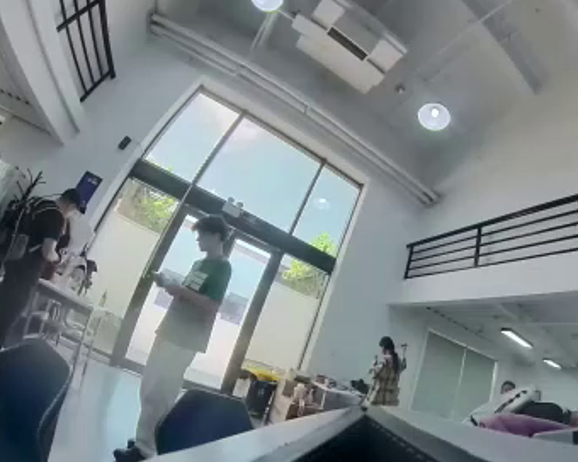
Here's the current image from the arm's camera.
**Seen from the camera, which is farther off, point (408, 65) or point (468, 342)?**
point (468, 342)

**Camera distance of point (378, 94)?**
I'd say 472 cm.

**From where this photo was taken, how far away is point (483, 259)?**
It's about 300 cm away.

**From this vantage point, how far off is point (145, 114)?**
Close to 382 cm.

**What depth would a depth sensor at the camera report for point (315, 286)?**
429 cm, roughly.

